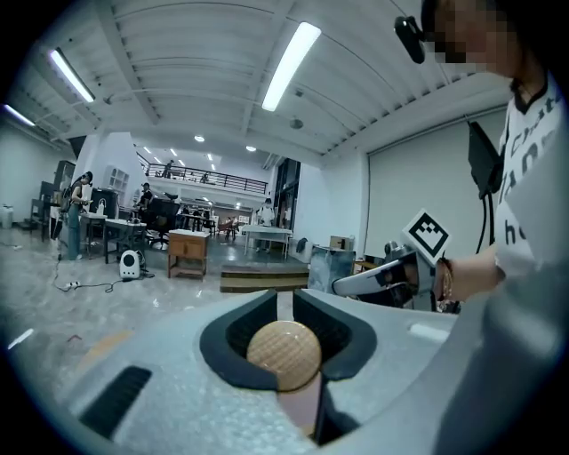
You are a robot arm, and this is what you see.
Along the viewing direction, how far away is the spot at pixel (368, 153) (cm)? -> 214.8 cm
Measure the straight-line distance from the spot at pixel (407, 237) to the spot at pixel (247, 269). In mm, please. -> 2502 mm
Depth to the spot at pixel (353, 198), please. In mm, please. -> 2242 mm
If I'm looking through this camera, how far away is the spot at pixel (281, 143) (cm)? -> 270.3 cm
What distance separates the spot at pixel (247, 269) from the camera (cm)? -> 234.8 cm
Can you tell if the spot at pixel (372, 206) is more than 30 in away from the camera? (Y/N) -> Y
